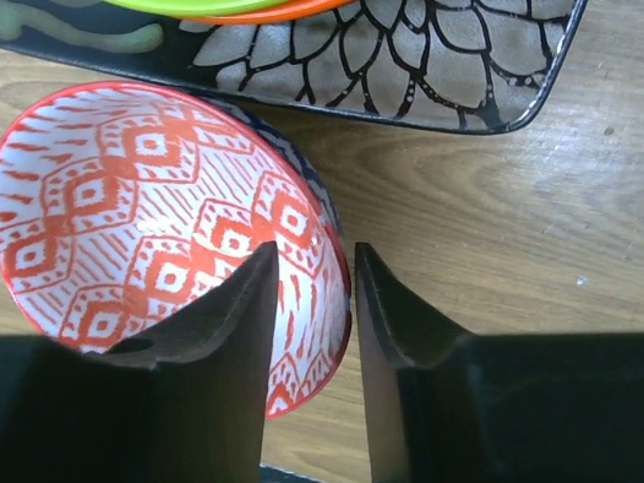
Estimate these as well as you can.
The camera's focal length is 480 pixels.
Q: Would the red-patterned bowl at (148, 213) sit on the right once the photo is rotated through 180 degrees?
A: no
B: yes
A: B
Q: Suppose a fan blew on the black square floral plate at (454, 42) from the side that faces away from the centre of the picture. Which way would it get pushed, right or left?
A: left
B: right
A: A
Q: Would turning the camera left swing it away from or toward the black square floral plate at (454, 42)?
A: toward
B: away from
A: B
